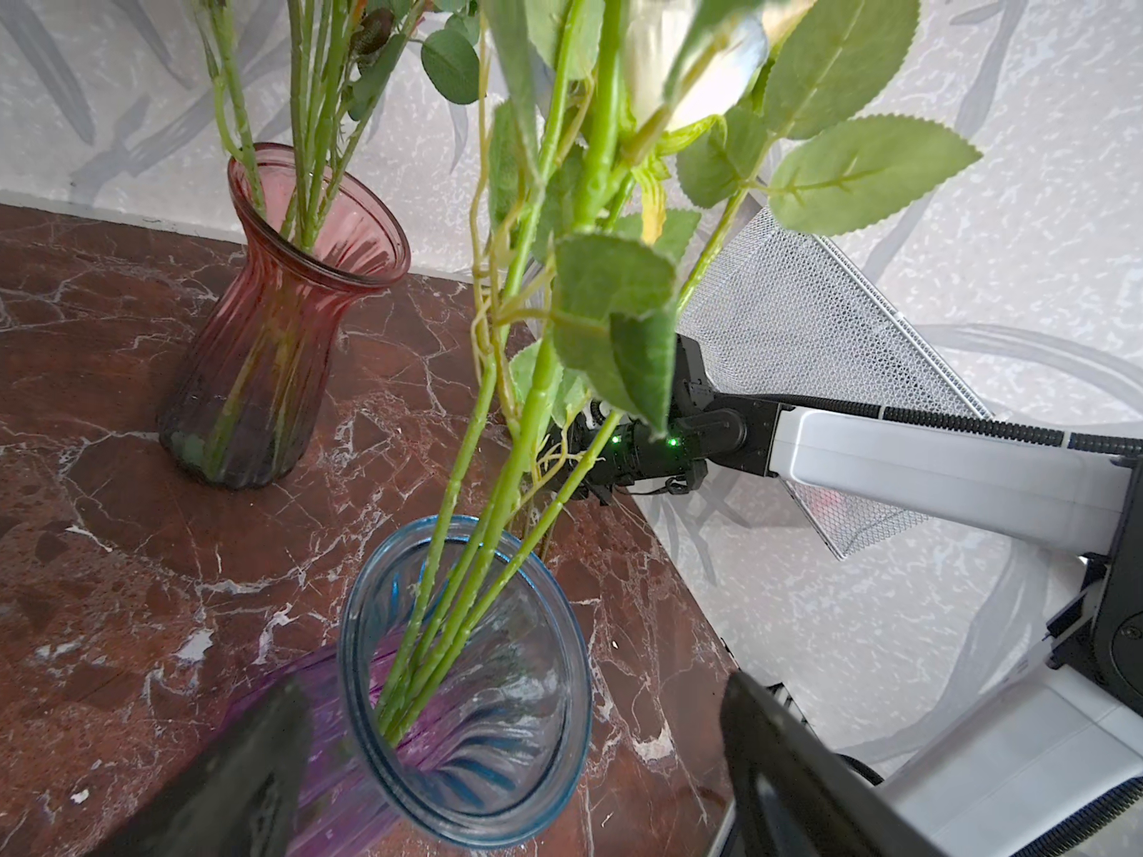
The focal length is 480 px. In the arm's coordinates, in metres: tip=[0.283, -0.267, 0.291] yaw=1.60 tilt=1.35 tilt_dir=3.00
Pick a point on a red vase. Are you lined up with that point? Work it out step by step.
Red vase: at (285, 318)
Spot straight below the gripper: (372, 775)
Offset right in the image ≈ -0.081 m
Offset up in the image ≈ 0.212 m
Image right, in the arm's axes = (cos(yaw), sin(yaw)) = (cos(1.60), sin(1.60)) = (-0.029, 1.000)
Image up, in the arm's axes = (-sin(yaw), cos(yaw)) = (-1.000, -0.029)
Move = offset right × image right + offset up × image up = -0.081 × (-0.029, 1.000) + 0.212 × (-1.000, -0.029) = (-0.210, -0.087) m
New position = tip + move = (0.283, -0.267) + (-0.210, -0.087) = (0.073, -0.354) m
Distance to move = √((-0.210)² + (-0.087)²) = 0.227 m
Lined up (within 0.02 m)? 0.227 ≥ 0.02, so no
